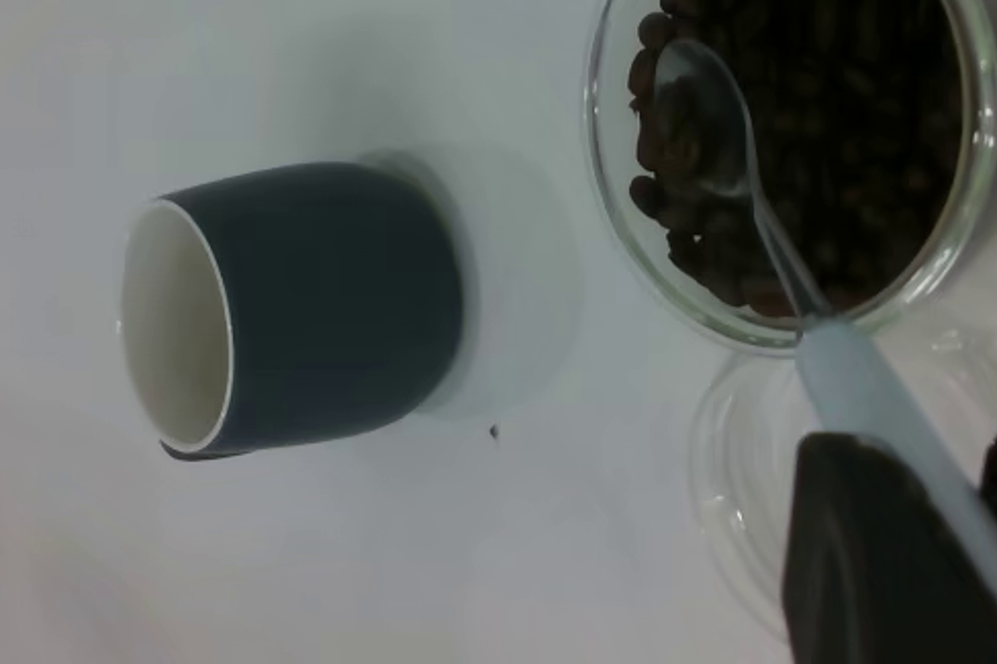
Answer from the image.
How wide does the cup at x=291, y=297 measure, in centimeters? Return JSON. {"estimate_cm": 11.1}
How far is the cup at x=291, y=297 from me, looking through this camera, in centimeters? Return JSON. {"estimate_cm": 36.2}
